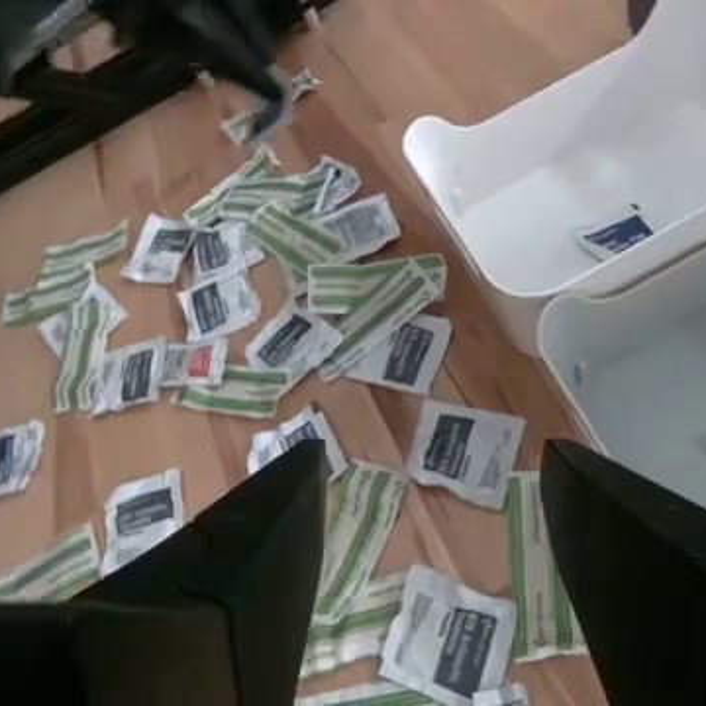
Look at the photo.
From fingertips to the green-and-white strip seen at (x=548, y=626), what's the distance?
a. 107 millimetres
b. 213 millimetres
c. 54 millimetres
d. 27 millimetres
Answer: b.
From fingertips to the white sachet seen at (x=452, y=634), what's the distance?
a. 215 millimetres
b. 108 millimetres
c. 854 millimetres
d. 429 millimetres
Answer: a.
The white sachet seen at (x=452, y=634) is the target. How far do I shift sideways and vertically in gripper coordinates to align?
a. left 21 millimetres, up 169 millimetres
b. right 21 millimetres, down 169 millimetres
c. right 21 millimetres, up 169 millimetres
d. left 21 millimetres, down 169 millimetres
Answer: b.
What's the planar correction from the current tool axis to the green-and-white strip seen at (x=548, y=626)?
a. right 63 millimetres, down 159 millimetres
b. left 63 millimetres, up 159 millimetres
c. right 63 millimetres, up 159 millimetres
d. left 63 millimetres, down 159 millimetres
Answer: a.
